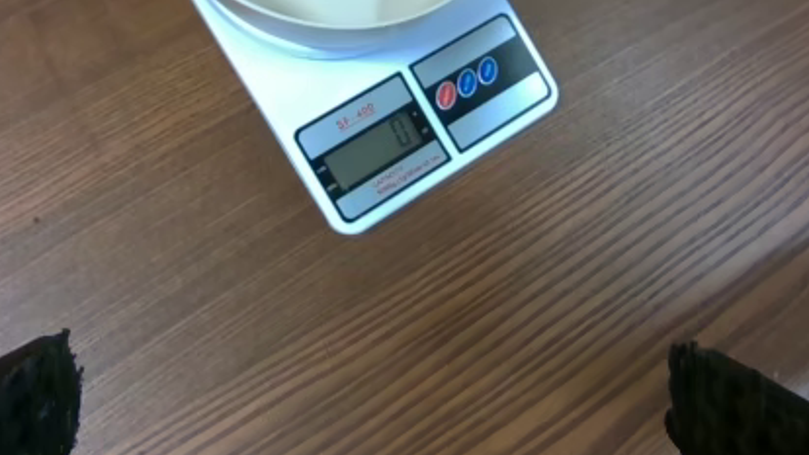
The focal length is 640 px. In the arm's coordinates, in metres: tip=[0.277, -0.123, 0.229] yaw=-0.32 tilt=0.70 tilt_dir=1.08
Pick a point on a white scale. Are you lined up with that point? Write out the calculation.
White scale: at (387, 118)
Where the gripper would land if lowered straight down: (315, 317)
Offset right in the image ≈ 0.033 m
Offset up in the image ≈ 0.105 m
Image right, in the arm's axes = (cos(yaw), sin(yaw)) = (cos(-0.32), sin(-0.32)) = (0.949, -0.315)
Image up, in the arm's axes = (-sin(yaw), cos(yaw)) = (0.315, 0.949)
Move = offset right · image right + offset up · image up = 0.033 · (0.949, -0.315) + 0.105 · (0.315, 0.949) = (0.064, 0.089) m
Goal = tip + move = (0.277, -0.123) + (0.064, 0.089) = (0.341, -0.034) m
Length of the move = √(0.064² + 0.089²) = 0.110 m
Lined up (within 0.02 m)? 0.110 ≥ 0.02, so no
